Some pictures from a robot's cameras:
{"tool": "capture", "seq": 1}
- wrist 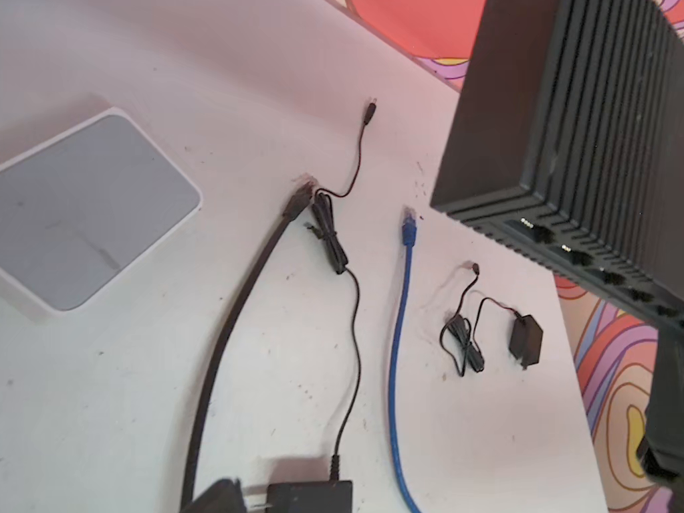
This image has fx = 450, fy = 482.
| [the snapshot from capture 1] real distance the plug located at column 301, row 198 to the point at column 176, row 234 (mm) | 98 |
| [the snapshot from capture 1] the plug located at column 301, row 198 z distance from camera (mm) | 383 |
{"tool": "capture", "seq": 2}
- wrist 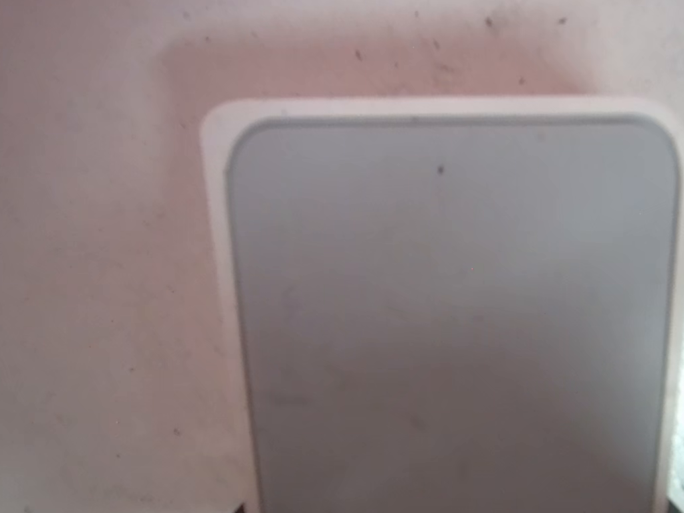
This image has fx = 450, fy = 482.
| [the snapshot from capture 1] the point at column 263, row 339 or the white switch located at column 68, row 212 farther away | point at column 263, row 339 |
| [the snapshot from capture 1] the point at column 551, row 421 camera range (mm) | 536 |
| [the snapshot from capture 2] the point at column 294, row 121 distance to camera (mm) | 70 |
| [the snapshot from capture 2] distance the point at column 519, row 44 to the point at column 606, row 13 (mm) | 16 |
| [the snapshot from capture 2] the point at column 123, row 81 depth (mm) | 94 |
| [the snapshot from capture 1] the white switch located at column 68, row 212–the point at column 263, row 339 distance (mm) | 130 |
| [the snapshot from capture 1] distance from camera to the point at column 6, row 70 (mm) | 298 |
